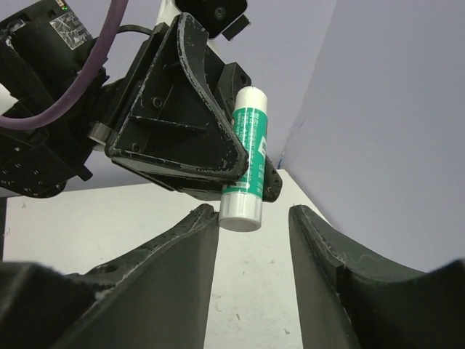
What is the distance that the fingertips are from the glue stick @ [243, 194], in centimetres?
1.5
